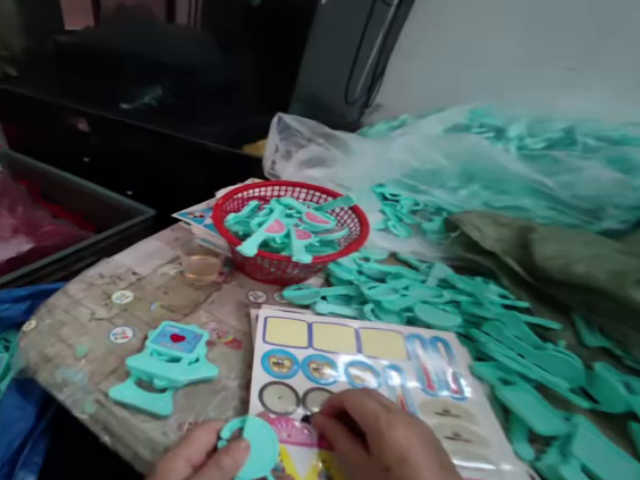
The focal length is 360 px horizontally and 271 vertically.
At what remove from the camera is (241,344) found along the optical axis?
0.40m

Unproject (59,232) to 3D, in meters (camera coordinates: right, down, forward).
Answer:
(-0.699, -0.020, 0.822)

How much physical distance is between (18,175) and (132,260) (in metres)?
1.03

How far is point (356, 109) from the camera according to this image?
1055mm

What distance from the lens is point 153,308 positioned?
0.40m

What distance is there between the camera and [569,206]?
2.544 ft

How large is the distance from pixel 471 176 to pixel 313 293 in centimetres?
48.5

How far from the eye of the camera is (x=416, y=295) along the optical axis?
1.631 ft

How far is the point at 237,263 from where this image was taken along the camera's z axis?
0.49 metres

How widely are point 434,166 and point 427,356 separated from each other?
0.43m

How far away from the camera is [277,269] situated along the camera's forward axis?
17.70 inches

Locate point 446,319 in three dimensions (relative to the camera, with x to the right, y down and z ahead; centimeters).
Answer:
(13.3, 11.7, 46.7)

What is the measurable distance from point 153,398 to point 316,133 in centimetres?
56.3

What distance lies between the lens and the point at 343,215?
49.6cm

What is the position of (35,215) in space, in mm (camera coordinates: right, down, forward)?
(-776, -86, 813)

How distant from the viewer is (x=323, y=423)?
0.32 m
